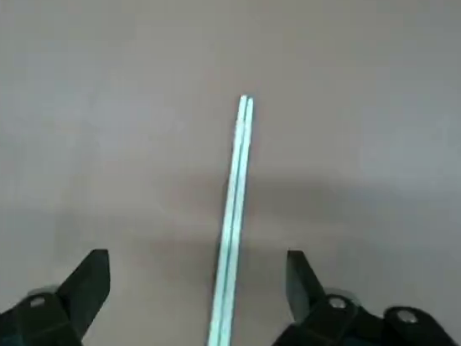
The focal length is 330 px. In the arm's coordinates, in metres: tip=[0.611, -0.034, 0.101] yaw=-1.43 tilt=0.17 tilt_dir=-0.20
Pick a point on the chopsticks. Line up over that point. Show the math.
Chopsticks: at (232, 215)
Where the gripper would land: (201, 220)
Error right in the image ≈ 0.025 m
Error up in the image ≈ 0.004 m
Image right, in the arm's axes = (cos(yaw), sin(yaw)) = (cos(-1.43), sin(-1.43)) = (0.140, -0.990)
Image up, in the arm's axes = (-sin(yaw), cos(yaw)) = (0.990, 0.140)
Move = error right × image right + error up × image up = 0.025 × (0.140, -0.990) + 0.004 × (0.990, 0.140) = (0.007, -0.024) m
Target = tip + move = (0.611, -0.034) + (0.007, -0.024) = (0.618, -0.058) m
Length of the move = √(0.007² + (-0.024)²) = 0.025 m
Already lined up (within 0.02 m)? 0.025 ≥ 0.02, so no
